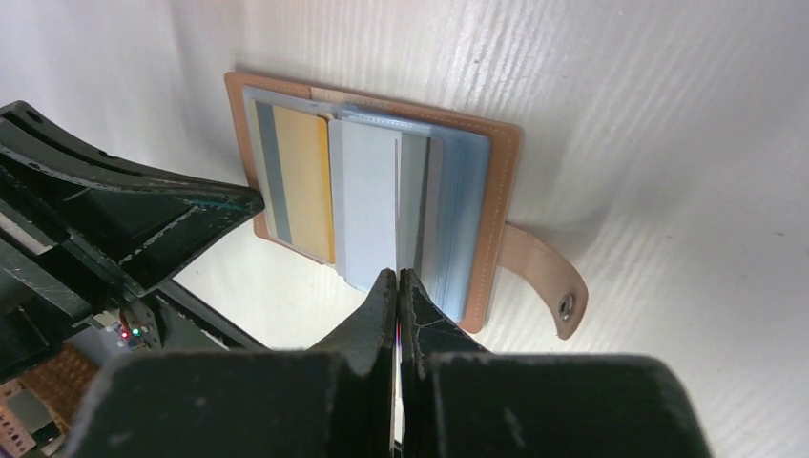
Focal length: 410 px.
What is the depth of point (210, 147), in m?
0.264
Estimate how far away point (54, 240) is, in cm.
18.0
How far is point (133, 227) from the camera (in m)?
0.214
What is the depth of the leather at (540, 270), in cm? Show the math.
Real size ≈ 4.8 cm
Endpoints: (504, 226), (581, 320)
Apparent size = √((581 - 504)² + (320 - 226)²) = 122 px
Depth = focal length · real size / apparent size = 410 · 4.8 / 122 = 16.1 cm
